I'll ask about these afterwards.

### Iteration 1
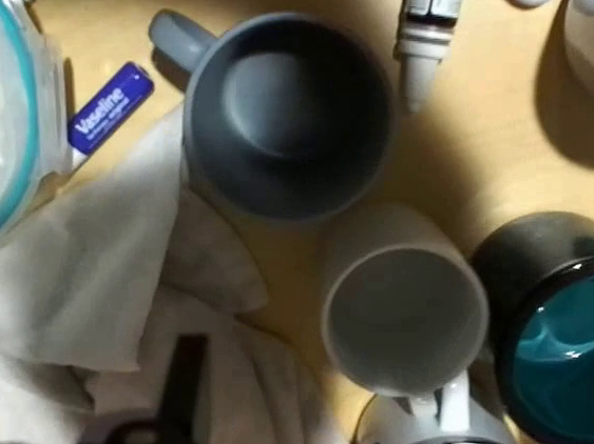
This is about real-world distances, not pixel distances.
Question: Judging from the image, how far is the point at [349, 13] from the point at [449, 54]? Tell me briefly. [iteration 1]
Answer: Best guess: 0.056 metres.


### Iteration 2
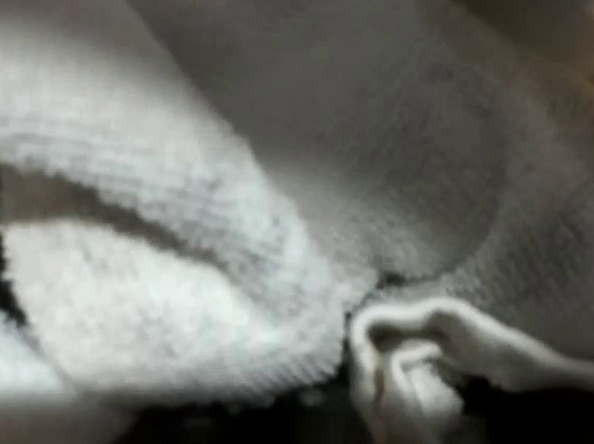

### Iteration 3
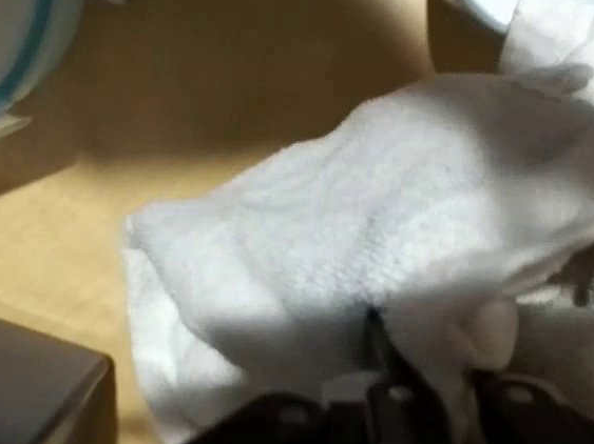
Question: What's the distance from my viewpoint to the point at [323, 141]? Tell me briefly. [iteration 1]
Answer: I'd say 0.406 metres.

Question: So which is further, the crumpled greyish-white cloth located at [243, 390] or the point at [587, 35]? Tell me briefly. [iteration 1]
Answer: Looks like the crumpled greyish-white cloth located at [243, 390].

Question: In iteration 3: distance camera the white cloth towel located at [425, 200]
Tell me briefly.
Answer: It's 0.164 metres away.

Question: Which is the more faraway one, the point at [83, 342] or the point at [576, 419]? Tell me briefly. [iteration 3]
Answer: It would be the point at [83, 342].

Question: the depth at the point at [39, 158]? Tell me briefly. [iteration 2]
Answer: 0.095 metres from the camera.

